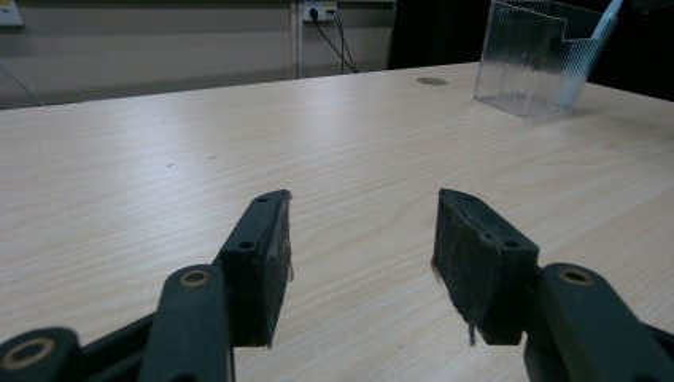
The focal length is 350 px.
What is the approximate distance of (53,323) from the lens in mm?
144

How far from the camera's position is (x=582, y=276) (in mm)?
64

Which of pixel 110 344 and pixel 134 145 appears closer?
pixel 110 344

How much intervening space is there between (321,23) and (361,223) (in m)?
1.69

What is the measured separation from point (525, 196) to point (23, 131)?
0.43m

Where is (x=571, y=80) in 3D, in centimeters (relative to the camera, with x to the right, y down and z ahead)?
(26.8, -12.7, 39.2)

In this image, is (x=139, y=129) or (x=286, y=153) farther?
(x=139, y=129)

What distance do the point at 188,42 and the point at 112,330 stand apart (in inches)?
61.32

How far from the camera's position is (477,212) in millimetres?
85

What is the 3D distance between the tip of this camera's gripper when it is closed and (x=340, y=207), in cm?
11.5

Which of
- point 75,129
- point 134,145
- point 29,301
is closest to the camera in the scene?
point 29,301

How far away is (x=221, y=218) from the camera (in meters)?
0.21

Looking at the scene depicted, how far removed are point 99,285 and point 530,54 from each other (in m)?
0.43

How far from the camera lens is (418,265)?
186mm

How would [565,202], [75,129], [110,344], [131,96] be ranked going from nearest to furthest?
[110,344] < [565,202] < [75,129] < [131,96]

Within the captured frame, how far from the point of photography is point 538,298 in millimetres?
67

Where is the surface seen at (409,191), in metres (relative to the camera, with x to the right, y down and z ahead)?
(0.052, 0.000, 0.250)

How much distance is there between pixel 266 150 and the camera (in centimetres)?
29.6

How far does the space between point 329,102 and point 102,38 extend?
131.1cm

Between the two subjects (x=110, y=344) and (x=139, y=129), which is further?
(x=139, y=129)

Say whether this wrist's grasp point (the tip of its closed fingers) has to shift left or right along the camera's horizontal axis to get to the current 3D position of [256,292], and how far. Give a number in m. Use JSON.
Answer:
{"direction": "left", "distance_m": 0.027}

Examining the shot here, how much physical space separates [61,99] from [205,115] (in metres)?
1.34

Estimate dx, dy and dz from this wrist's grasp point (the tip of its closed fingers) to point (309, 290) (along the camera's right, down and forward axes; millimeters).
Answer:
(-23, 41, 54)

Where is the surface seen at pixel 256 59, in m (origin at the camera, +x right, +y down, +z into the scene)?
(-0.379, -0.620, 1.622)

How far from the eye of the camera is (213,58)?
1518 millimetres

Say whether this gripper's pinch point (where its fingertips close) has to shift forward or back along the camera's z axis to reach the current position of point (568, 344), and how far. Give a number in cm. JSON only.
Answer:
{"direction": "back", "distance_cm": 6.0}

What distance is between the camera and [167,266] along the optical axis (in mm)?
176
